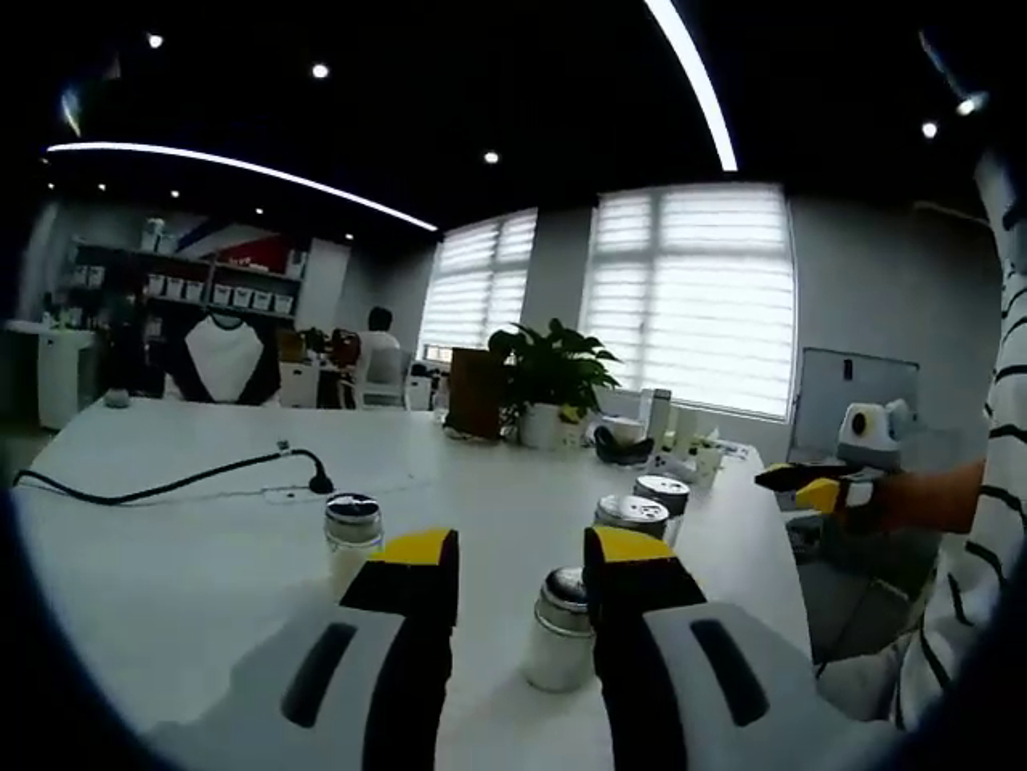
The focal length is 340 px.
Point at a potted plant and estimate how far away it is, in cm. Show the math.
Position in the image: (554, 370)
Endpoints: (503, 392), (607, 372)
Size in pixels = √((607 − 503)² + (392 − 372)²) = 106 px
Physical size ≈ 29.6 cm
Depth = focal length × physical size / size in pixels = 340 × 29.6 / 106 = 94.9 cm
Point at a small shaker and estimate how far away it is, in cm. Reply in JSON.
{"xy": [557, 662], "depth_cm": 18.2}
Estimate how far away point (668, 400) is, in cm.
105.3
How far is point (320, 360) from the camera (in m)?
2.428
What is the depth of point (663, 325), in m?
2.316
